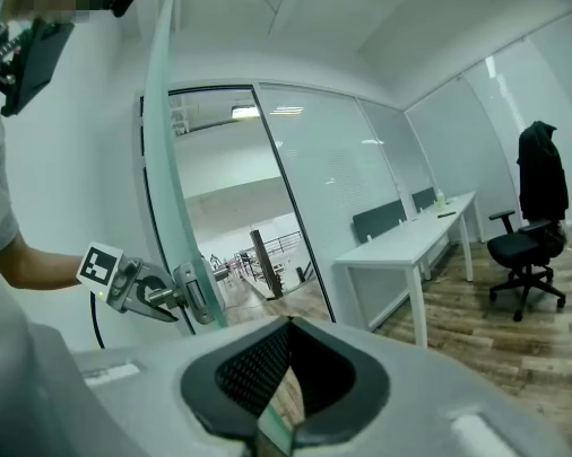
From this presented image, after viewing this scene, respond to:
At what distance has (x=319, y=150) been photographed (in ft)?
4.293

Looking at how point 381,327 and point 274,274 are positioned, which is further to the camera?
point 274,274

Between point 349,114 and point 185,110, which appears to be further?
point 185,110

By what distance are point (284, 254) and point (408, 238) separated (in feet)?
8.670

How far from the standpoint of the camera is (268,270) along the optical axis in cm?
298.8

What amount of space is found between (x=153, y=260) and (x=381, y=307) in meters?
1.705

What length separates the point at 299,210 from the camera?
1.156 metres

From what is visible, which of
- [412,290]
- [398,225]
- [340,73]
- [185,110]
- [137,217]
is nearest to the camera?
[412,290]

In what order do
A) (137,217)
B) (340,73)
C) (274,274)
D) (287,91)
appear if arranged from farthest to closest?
(274,274)
(340,73)
(287,91)
(137,217)

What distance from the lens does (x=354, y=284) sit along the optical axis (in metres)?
1.173

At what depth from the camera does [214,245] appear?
3.044 m

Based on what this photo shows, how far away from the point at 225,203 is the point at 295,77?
7.401 ft

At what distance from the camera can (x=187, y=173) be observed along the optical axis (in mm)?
2503

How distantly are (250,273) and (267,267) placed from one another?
49.2 cm

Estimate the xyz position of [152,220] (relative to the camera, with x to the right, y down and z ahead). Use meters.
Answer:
(-0.730, -0.044, 0.804)

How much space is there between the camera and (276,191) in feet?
11.035

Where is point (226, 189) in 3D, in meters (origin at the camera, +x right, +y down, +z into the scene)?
(-0.994, -0.661, 2.751)

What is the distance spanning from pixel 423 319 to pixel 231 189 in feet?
9.789

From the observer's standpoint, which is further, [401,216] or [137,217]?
[401,216]

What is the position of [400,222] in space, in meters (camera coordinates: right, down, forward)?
(1.129, -0.058, 1.481)

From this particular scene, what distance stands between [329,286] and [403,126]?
249.0 cm

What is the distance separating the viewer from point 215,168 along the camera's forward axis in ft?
8.742

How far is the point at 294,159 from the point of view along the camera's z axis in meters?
1.209
